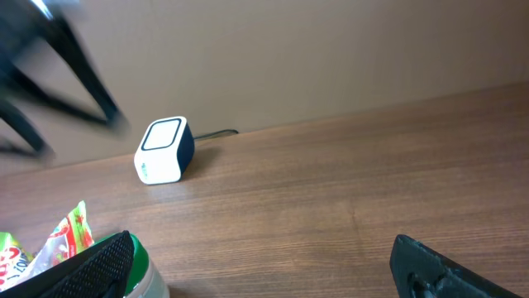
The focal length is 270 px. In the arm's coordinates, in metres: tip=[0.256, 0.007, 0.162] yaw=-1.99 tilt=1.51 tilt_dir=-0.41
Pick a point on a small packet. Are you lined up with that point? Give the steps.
Small packet: pixel (15, 260)
Where the gripper would land if it went straight down: below the picture
Offset right in the picture ≈ -0.339 m
Offset up in the picture ≈ 0.153 m
Picture right, in the arm's axes = (cos(yaw), sin(yaw)) = (cos(-1.99), sin(-1.99)) = (-0.407, -0.913)
Picture up, in the arm's axes = (-sin(yaw), cos(yaw)) = (0.913, -0.407)
Move = offset right · picture right + offset up · picture up = -0.339 · (-0.407, -0.913) + 0.153 · (0.913, -0.407) = (0.278, 0.247) m
Goal = tip + move = (0.256, 0.007) + (0.278, 0.247) = (0.534, 0.254) m
Distance to move = √(0.278² + 0.247²) = 0.372 m
Lined up (within 0.02 m)? 0.372 ≥ 0.02, so no
